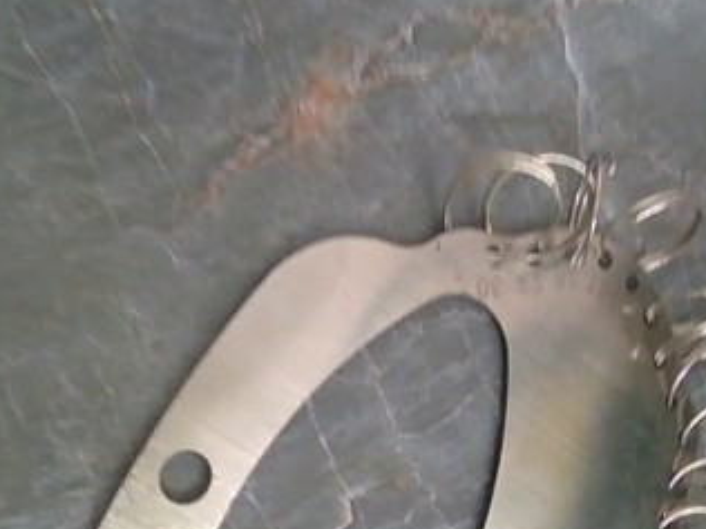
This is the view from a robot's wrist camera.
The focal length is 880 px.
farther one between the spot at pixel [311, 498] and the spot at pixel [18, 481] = the spot at pixel [311, 498]
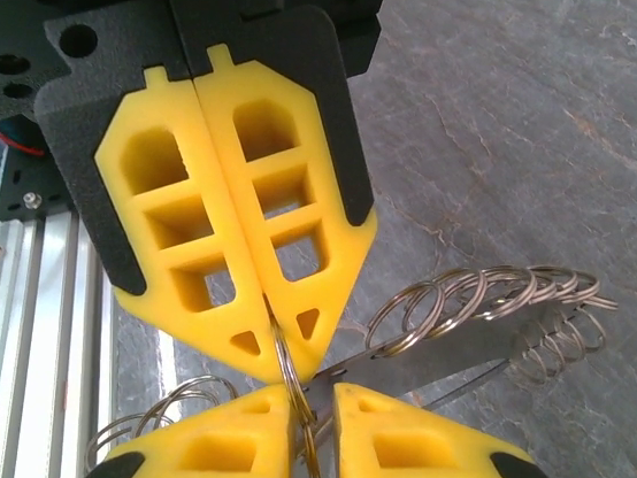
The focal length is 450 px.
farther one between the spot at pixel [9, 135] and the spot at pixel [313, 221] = the spot at pixel [9, 135]
